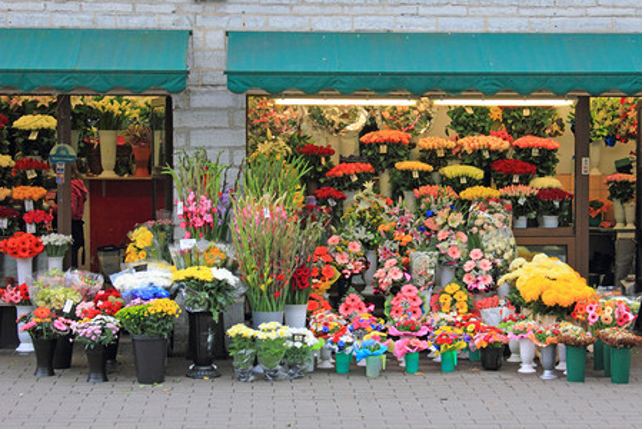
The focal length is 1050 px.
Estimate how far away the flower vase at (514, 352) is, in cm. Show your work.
Endpoints: (515, 339), (513, 362)
Actual size ≈ 23.5 cm
Size in the image = √((515 − 513)² + (362 − 339)²) = 23 px
Distance = focal length × actual size / size in the image = 1050 × 23.5 / 23 = 1072.8 cm
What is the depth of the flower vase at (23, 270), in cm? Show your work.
Endpoints: (25, 258), (26, 283)
Actual size ≈ 27.9 cm
Size in the image = √((26 − 25)² + (283 − 258)²) = 25 px
Distance = focal length × actual size / size in the image = 1050 × 27.9 / 25 = 1171.8 cm
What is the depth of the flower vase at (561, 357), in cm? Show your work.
Endpoints: (563, 344), (560, 371)
Actual size ≈ 26.4 cm
Size in the image = √((563 − 560)² + (371 − 344)²) = 27 px
Distance = focal length × actual size / size in the image = 1050 × 26.4 / 27 = 1026.7 cm
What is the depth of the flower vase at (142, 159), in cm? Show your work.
Endpoints: (141, 145), (143, 177)
Actual size ≈ 39.0 cm
Size in the image = √((143 − 141)² + (177 − 145)²) = 32 px
Distance = focal length × actual size / size in the image = 1050 × 39.0 / 32 = 1279.7 cm
